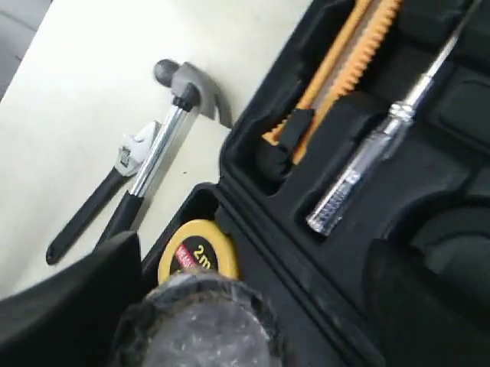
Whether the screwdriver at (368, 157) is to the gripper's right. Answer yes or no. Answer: Yes
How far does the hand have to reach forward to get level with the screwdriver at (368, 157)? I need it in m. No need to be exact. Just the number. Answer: 0.06
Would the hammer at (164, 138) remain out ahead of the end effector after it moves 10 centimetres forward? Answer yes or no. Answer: Yes
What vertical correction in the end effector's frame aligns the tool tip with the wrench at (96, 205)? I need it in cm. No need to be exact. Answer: 8 down
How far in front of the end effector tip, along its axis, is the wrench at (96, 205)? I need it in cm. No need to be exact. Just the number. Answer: 21
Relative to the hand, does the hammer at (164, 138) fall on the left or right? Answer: left
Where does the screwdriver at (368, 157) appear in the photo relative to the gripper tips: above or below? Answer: Above
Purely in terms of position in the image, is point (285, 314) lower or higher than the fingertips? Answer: Lower
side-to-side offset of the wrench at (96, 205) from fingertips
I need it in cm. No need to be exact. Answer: 13 left
